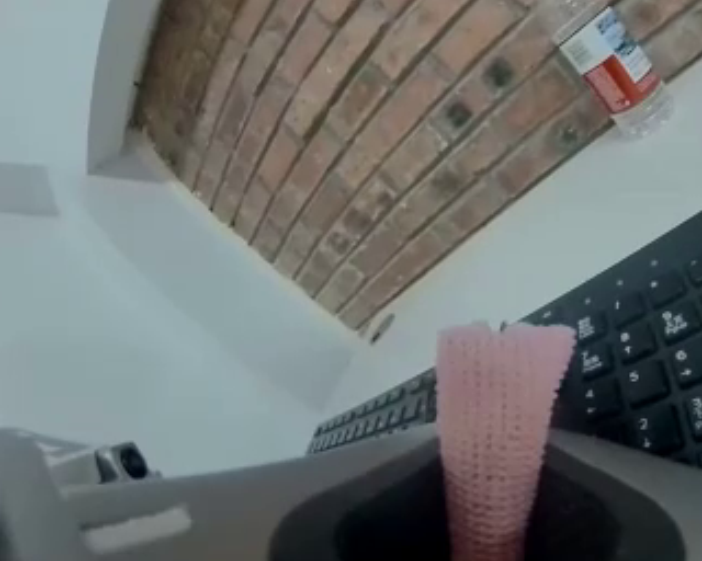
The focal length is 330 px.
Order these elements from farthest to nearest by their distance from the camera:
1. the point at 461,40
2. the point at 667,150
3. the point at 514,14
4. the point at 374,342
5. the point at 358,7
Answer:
the point at 374,342, the point at 358,7, the point at 461,40, the point at 514,14, the point at 667,150

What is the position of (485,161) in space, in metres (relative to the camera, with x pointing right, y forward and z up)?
(0.179, 0.420, 0.170)

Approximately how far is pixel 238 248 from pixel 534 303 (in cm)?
67.5

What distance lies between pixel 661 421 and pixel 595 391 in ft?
0.105

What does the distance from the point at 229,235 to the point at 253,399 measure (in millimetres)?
348

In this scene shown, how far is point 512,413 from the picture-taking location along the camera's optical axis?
0.214ft

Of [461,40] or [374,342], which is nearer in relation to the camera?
[461,40]

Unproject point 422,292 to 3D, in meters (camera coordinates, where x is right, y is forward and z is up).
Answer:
(0.111, 0.529, -0.020)

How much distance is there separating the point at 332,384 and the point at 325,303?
0.174 m

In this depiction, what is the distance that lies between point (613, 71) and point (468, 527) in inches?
13.51

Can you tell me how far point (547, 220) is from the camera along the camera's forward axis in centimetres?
29.8

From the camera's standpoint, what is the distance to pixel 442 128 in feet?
1.399

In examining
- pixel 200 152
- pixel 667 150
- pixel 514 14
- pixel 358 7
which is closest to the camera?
pixel 667 150

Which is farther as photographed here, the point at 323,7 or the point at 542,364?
the point at 323,7

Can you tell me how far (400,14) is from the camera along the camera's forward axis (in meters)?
0.367

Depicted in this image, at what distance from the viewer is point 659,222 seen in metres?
0.144

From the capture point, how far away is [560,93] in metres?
0.318

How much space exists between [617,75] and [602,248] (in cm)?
17.4

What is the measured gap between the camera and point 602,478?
2.05 inches

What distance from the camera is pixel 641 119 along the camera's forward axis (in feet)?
0.681

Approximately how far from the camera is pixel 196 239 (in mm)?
741

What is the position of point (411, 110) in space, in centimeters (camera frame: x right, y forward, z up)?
(7.1, 43.5, 23.8)

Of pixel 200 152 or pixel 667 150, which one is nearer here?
pixel 667 150
